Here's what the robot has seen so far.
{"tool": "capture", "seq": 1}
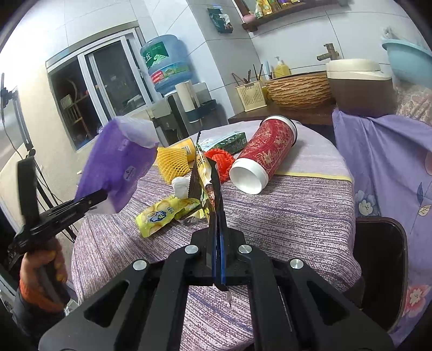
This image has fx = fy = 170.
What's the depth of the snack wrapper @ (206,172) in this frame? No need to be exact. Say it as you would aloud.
Thirteen centimetres
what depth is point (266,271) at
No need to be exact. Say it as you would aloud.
Six centimetres
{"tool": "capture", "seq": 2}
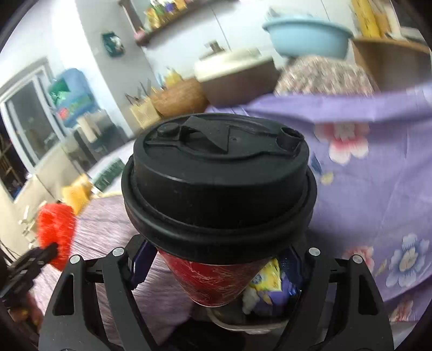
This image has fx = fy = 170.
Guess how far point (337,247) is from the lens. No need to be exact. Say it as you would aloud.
Thirty-five centimetres
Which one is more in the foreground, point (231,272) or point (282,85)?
Point (231,272)
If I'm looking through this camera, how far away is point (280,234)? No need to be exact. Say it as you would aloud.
Five centimetres
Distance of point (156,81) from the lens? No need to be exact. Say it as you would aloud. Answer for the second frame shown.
One hundred three centimetres
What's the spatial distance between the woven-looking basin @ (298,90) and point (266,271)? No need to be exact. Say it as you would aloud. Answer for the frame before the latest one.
Sixty-six centimetres
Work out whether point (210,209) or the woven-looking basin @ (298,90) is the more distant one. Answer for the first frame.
The woven-looking basin @ (298,90)
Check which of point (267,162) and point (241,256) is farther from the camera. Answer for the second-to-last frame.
Point (267,162)
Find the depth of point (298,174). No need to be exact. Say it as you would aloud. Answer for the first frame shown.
Twenty-eight centimetres
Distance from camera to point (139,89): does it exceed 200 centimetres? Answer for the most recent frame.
No
